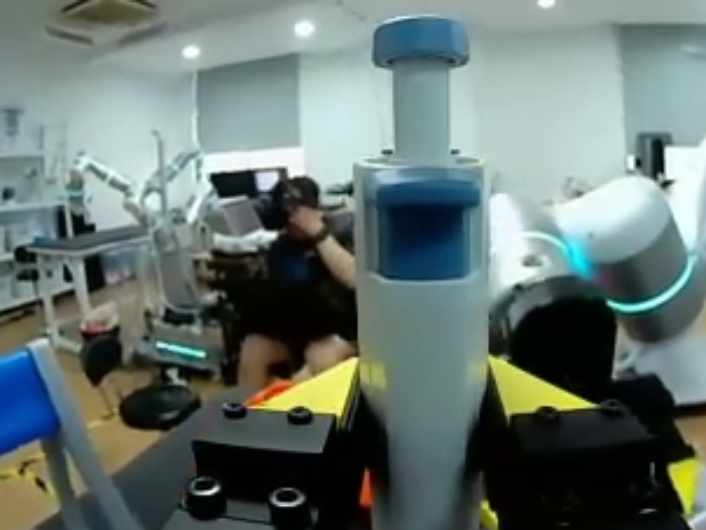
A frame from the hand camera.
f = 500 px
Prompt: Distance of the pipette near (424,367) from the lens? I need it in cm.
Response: I'd estimate 8.1 cm.

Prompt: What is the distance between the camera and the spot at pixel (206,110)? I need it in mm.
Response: Around 5427 mm.

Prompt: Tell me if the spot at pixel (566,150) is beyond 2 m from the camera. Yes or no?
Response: Yes

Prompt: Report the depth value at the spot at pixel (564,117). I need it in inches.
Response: Maybe 183.4 in.

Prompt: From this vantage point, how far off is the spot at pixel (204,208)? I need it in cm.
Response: That's 325.0 cm.

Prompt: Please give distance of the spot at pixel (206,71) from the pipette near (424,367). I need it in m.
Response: My estimate is 6.006 m.

